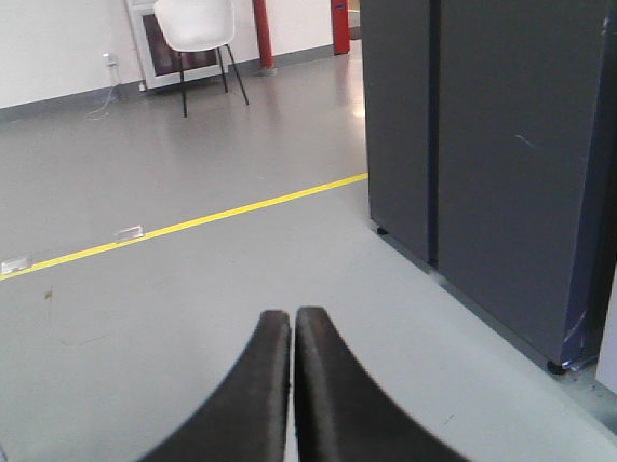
Quick one: depth of the white chair @ x=195, y=25? Reply in plain English.
Close to 3.55 m.
Which is more close to camera, the point at x=146, y=177 or the point at x=102, y=385? Reply in plain English.
The nearer one is the point at x=102, y=385.
the point at x=179, y=214 further from lens than the point at x=446, y=442
(Y/N)
Y.
What's the front-to-back distance from the point at x=81, y=277 to the point at x=105, y=21, relative to the camera? Reply in plain English.
2.03 m behind.
need distance the point at x=81, y=277 to the white chair @ x=195, y=25
Reply in plain English.
Approximately 2.29 m.
Estimate the camera's range to the point at x=201, y=443. Reply in plain English.
Its depth is about 0.07 m.
